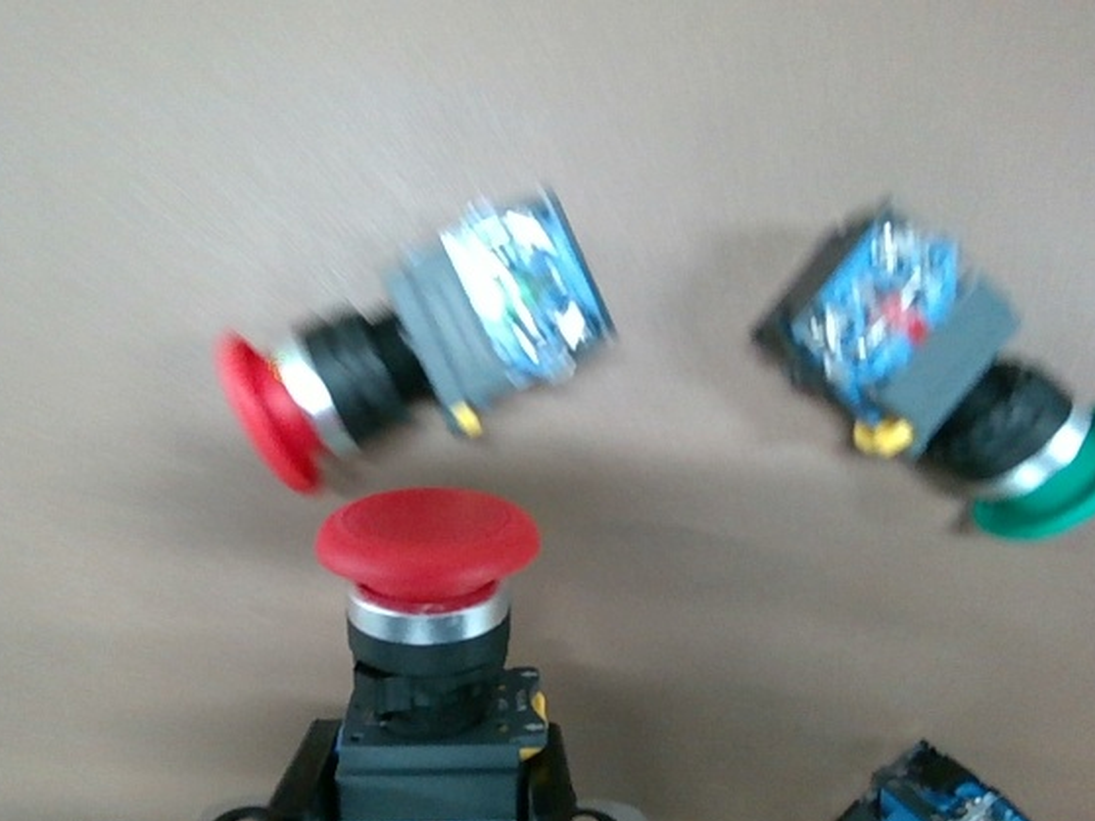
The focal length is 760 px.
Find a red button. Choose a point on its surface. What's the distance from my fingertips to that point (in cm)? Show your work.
Where the fingertips would meet: at (432, 765), depth ~ 16.4 cm
Red button: at (437, 547), depth ~ 13.1 cm
Forward = object depth - fingertip depth = 13.1 - 16.4 = -3.3 cm
Right of the fingertips ~ 0.3 cm
Down from the fingertips ~ -5.0 cm
Distance = sqrt(forward**2 + right**2 + down**2) = sqrt((-3.3)**2 + 0.3**2 + (-5.0)**2) = 6.0 cm
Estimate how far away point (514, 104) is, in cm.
17.5
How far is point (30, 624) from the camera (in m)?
0.191
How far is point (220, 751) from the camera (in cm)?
19.8
